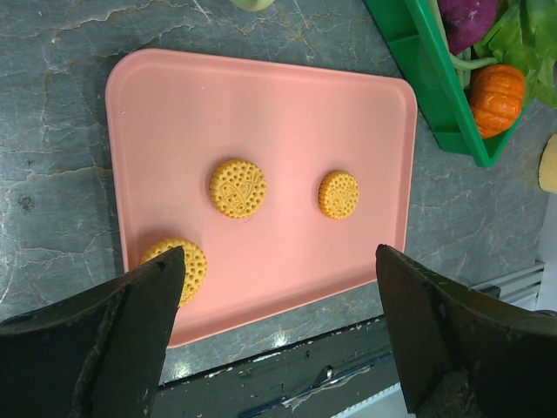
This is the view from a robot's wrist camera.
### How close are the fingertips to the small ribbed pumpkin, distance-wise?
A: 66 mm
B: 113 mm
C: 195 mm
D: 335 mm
D

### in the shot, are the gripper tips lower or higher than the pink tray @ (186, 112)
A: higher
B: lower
B

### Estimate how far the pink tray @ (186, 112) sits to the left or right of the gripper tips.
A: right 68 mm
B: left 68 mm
B

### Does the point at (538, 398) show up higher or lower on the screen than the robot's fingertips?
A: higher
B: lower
B

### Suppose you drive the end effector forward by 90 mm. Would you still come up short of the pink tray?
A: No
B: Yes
B

